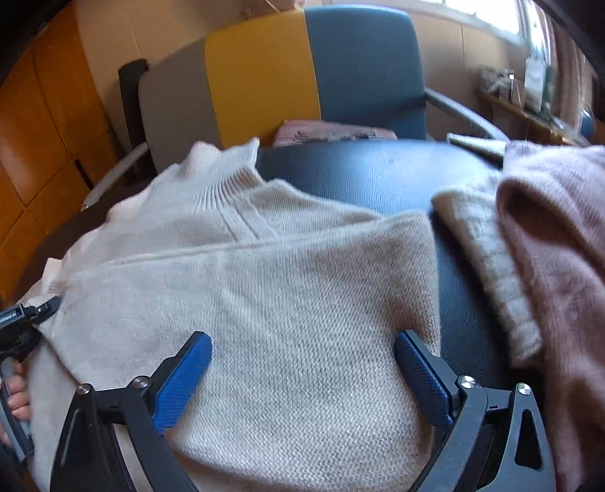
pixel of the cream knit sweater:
x=287, y=303
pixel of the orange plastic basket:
not in the image
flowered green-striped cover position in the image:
can't see any flowered green-striped cover
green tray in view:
no
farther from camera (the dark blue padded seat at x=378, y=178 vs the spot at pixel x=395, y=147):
the spot at pixel x=395, y=147
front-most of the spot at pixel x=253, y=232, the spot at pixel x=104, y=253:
the spot at pixel x=253, y=232
